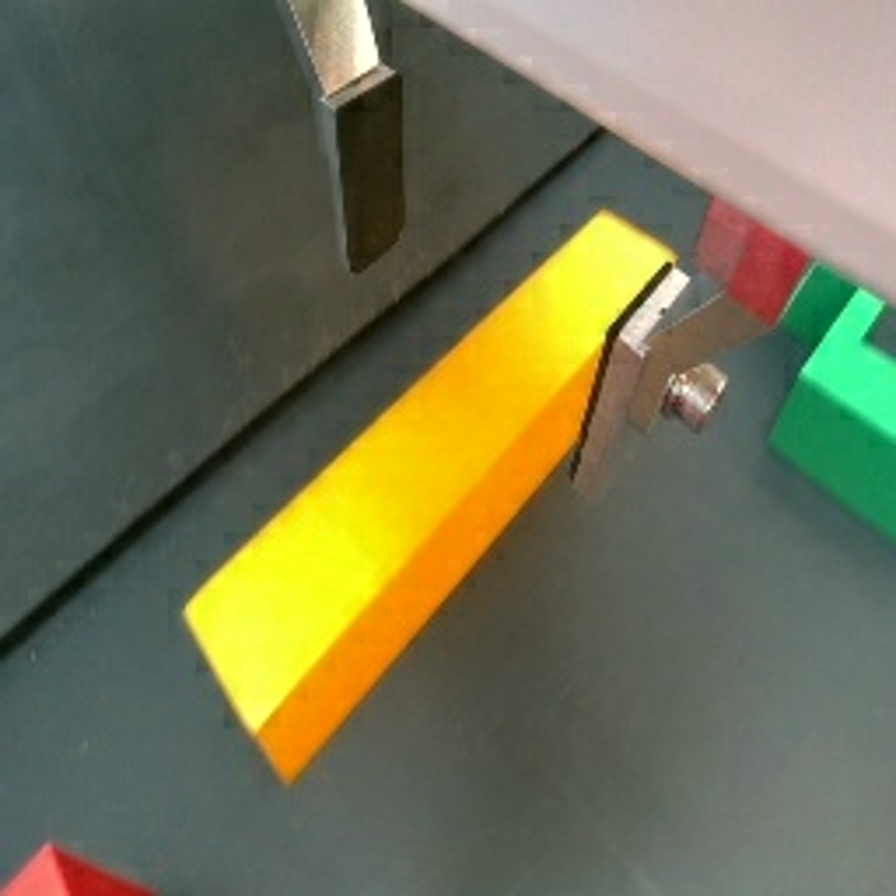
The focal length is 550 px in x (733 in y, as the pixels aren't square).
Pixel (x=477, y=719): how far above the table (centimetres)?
0.0 centimeters.
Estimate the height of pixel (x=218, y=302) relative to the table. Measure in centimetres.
3.7 centimeters.
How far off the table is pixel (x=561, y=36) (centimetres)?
14.4 centimeters.
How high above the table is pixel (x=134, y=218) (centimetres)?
6.2 centimeters.
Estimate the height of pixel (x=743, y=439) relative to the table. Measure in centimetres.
0.0 centimeters.
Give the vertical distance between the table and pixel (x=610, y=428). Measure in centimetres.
7.7 centimeters.
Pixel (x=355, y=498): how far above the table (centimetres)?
3.6 centimeters.
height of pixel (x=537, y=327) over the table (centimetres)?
3.7 centimeters.
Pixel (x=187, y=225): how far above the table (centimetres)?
5.5 centimeters.
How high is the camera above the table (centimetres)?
17.2 centimeters.
